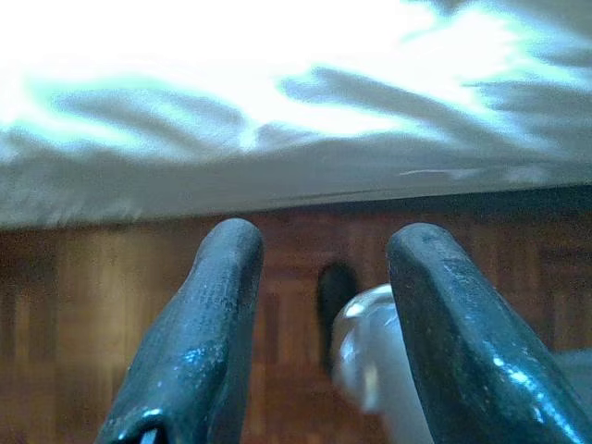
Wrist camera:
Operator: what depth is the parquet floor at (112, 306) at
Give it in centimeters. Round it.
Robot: 69 centimeters
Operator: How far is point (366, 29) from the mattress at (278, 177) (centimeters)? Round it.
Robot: 12 centimeters
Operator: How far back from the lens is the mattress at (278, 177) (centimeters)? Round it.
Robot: 28 centimeters
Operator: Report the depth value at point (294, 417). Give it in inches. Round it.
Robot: 26 inches
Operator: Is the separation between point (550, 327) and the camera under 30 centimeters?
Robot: nope
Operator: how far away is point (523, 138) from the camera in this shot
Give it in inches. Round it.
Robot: 10 inches
